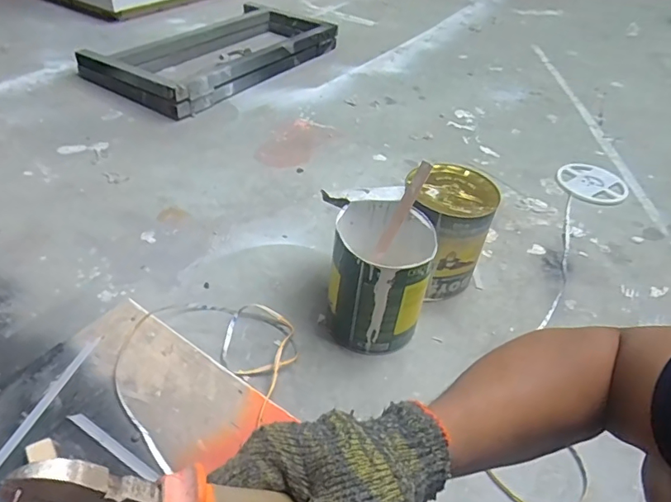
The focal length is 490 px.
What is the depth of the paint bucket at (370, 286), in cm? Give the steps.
Endpoints: (391, 200), (372, 353)
True span ≈ 25.8 cm
Span in pixels = √((391 − 372)² + (353 − 200)²) = 154 px
Depth = focal length × true span / span in pixels = 490 × 25.8 / 154 = 82.1 cm
